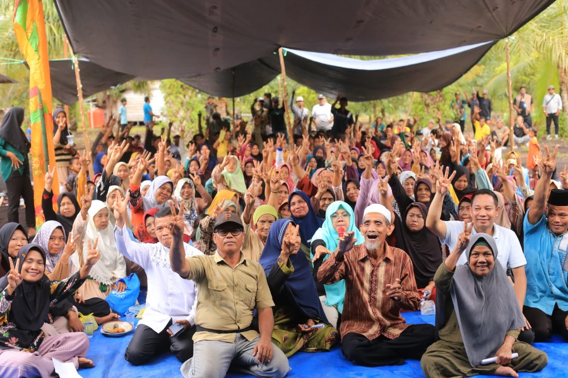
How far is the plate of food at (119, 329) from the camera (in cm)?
444.1
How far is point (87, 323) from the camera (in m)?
4.523
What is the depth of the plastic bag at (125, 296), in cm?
489.1
